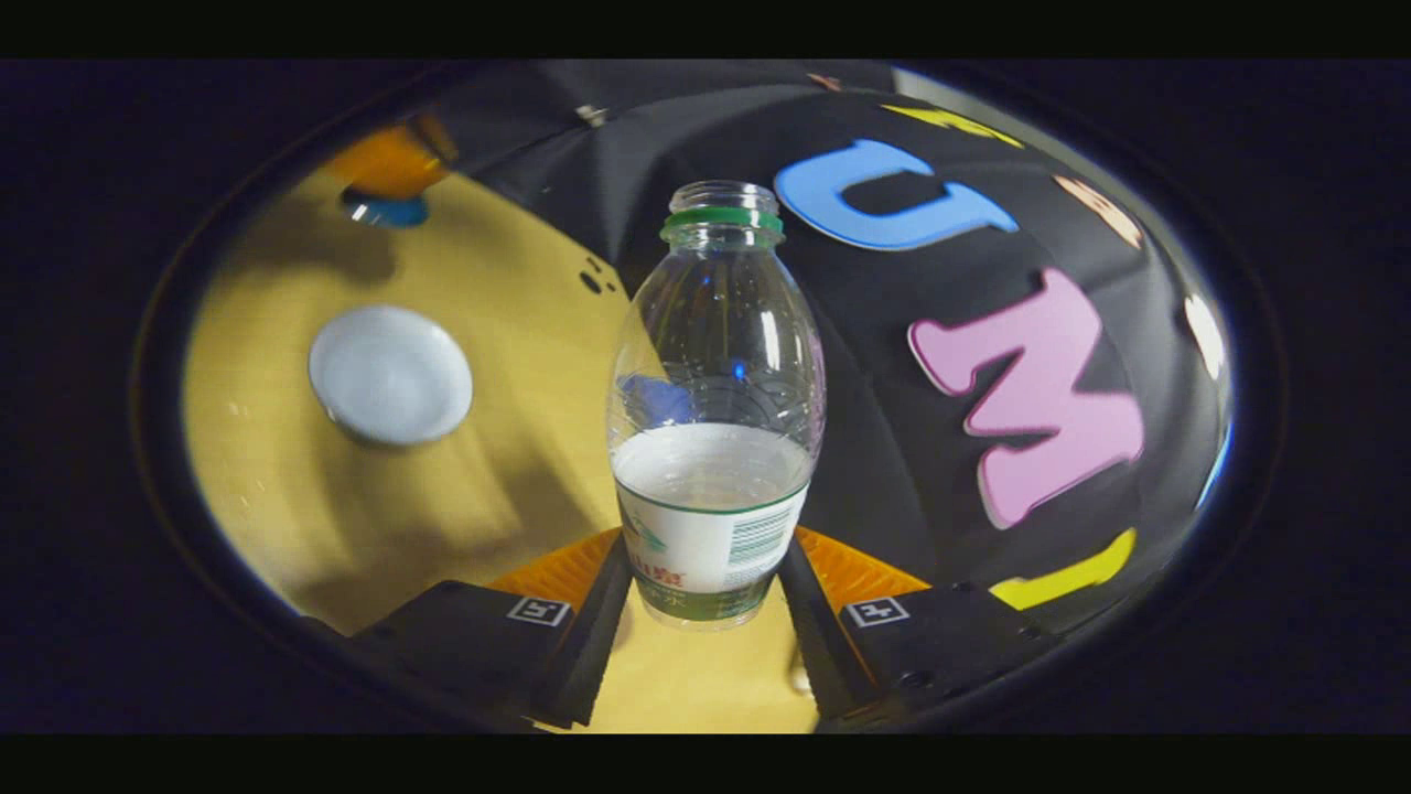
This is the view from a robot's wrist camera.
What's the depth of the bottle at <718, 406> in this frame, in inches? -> About 3.4 in from the camera.
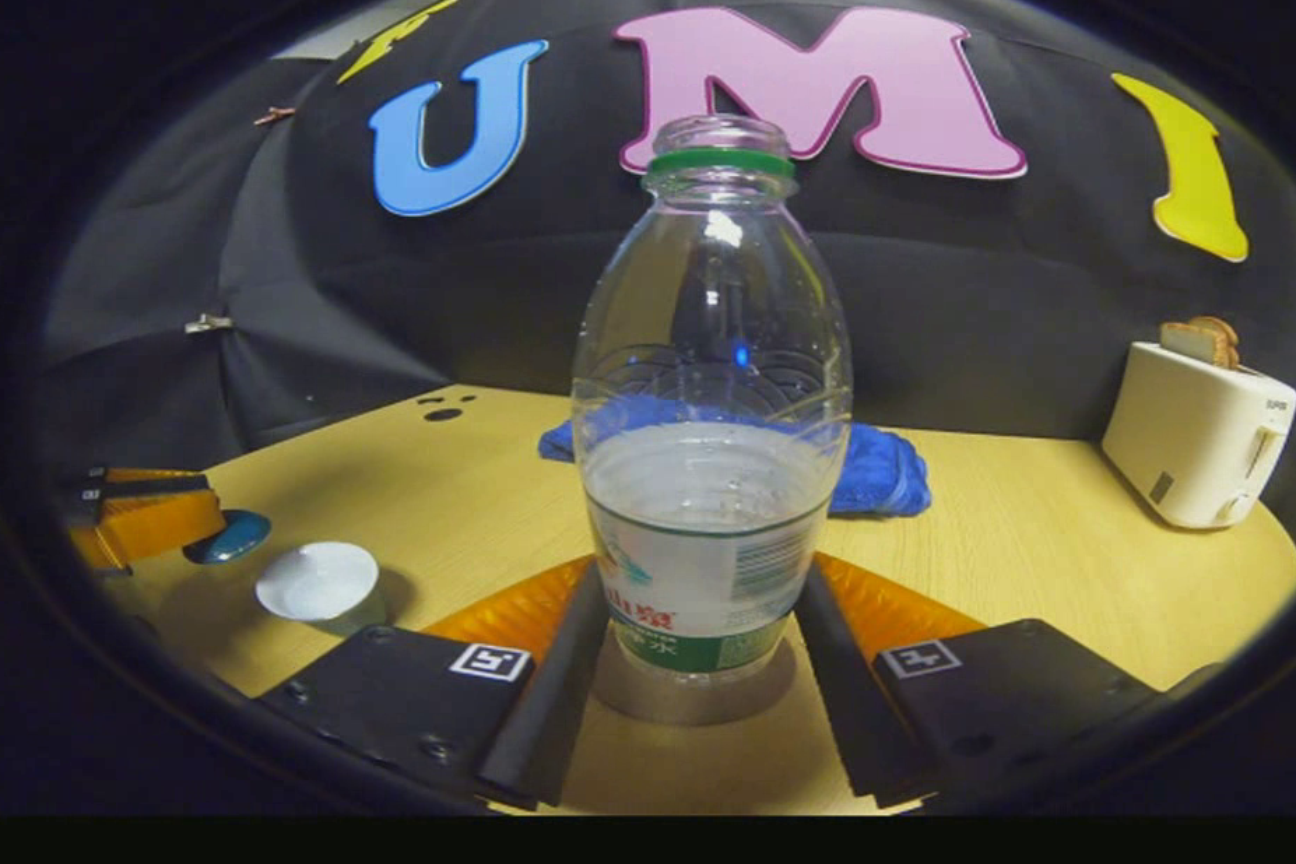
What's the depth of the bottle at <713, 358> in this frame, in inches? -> About 3.3 in from the camera.
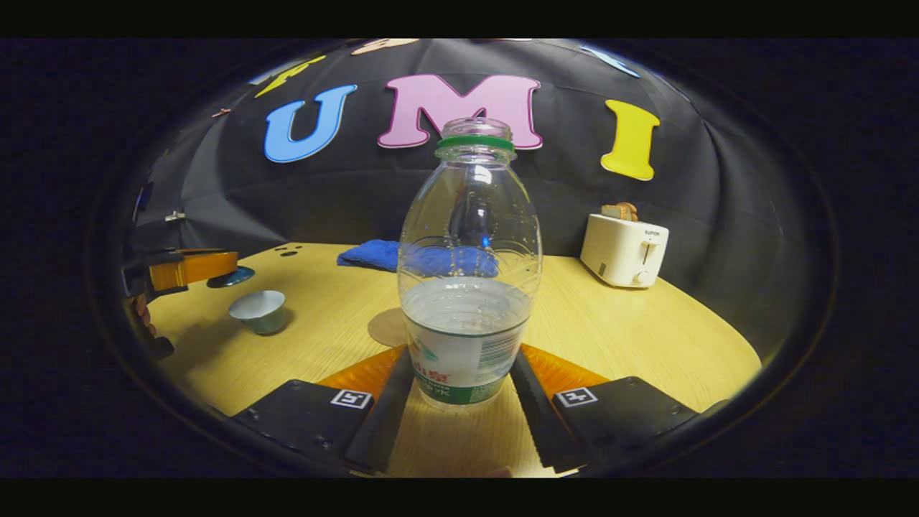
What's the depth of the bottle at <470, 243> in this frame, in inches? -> About 3.4 in from the camera.
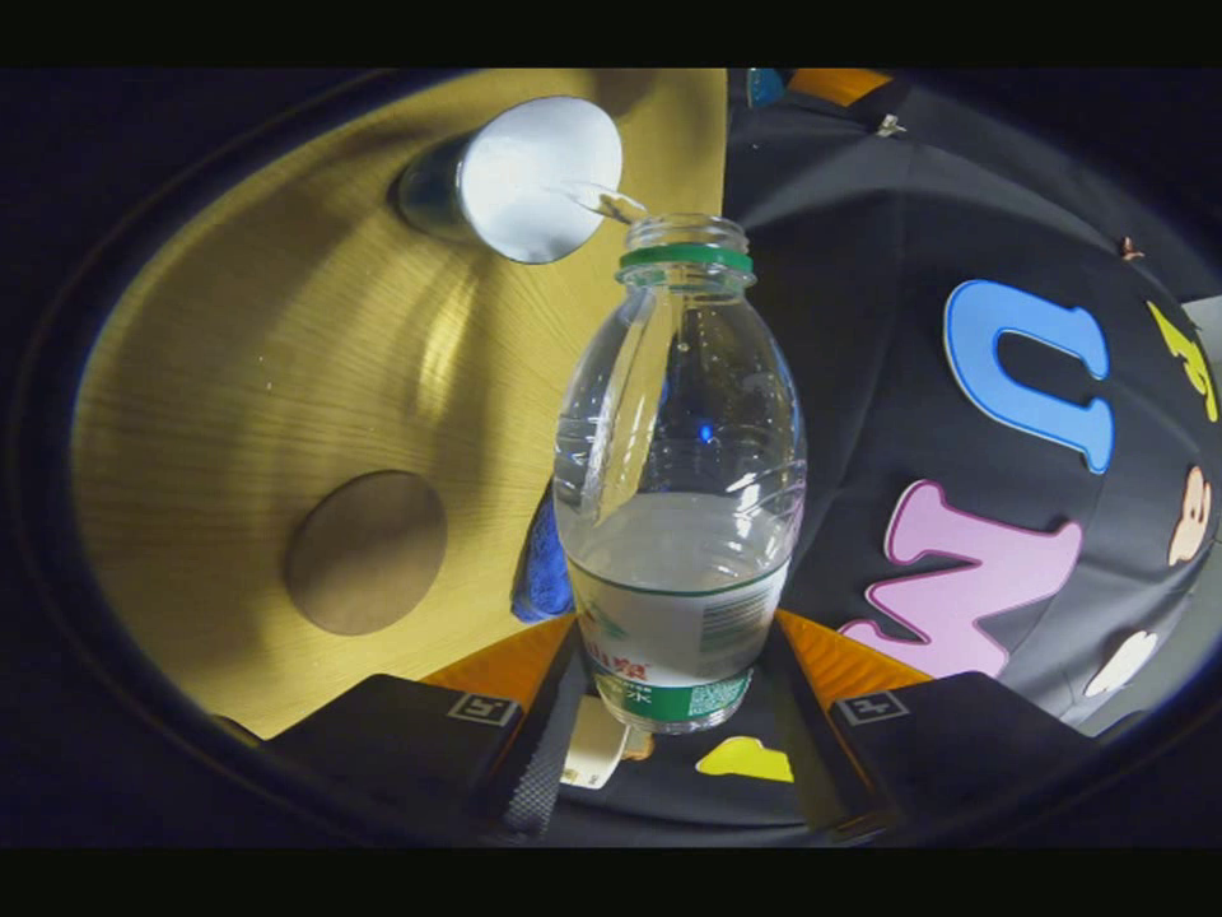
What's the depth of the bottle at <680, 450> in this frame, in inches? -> About 3.4 in from the camera.
